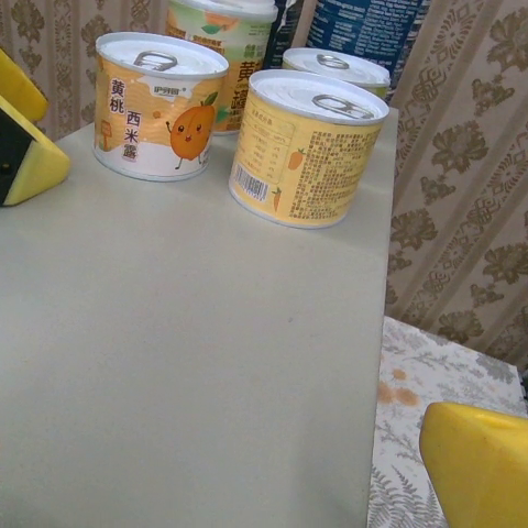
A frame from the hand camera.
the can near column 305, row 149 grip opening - 0.069 m
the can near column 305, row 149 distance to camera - 0.209 m
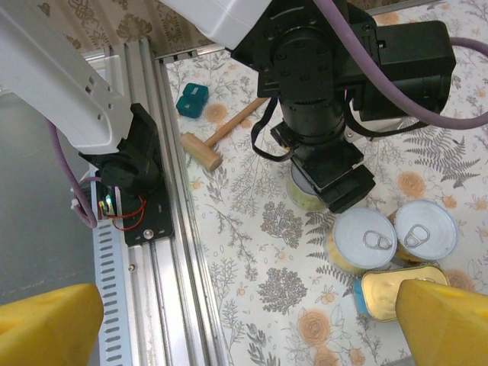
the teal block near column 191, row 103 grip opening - 0.041 m
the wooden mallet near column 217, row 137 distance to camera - 0.480 m
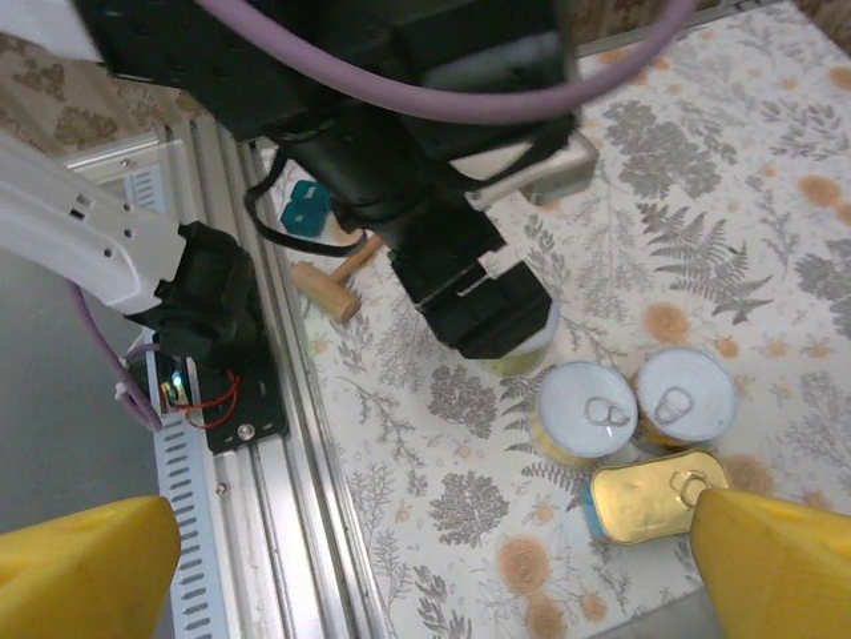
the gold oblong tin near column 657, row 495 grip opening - 0.052 m
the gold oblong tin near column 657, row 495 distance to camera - 0.371 m
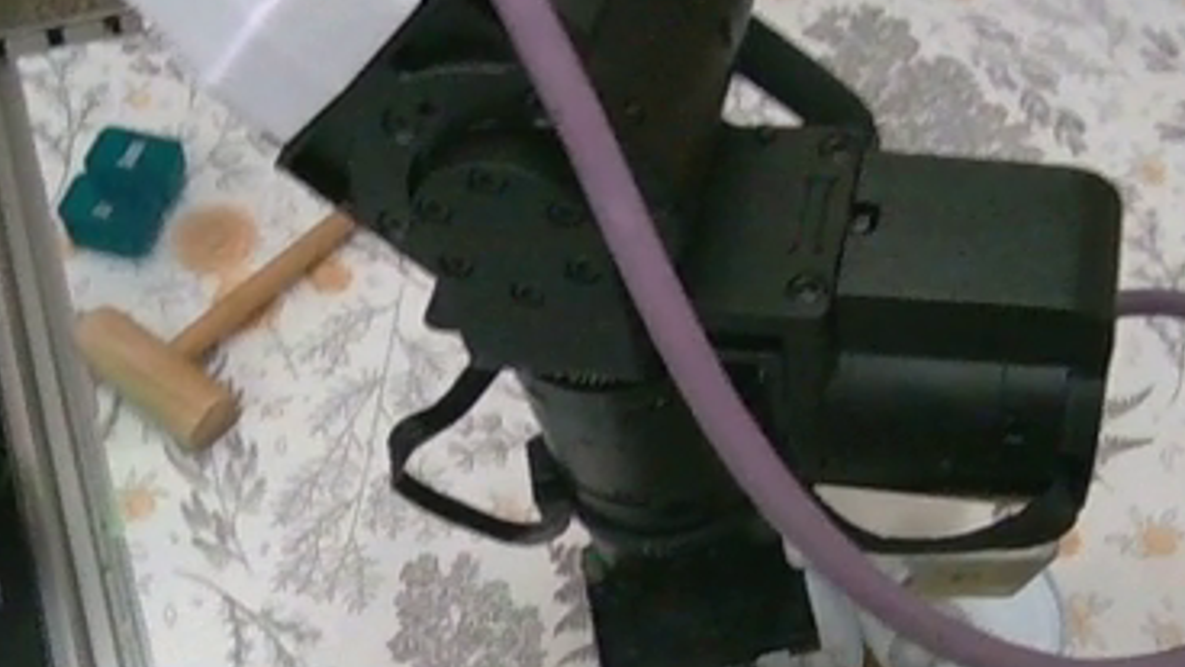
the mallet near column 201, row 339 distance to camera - 0.529 m
